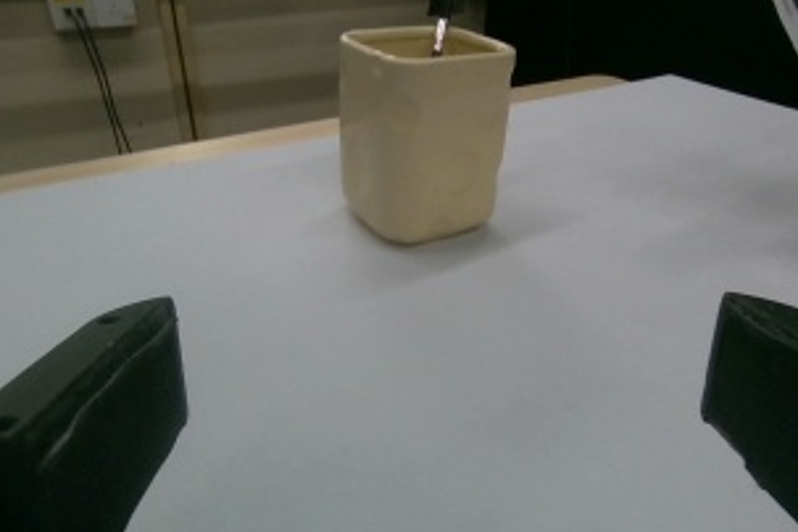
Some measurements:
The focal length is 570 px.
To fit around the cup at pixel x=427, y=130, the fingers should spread 9.6 cm.
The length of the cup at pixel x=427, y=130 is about 13.4 cm.
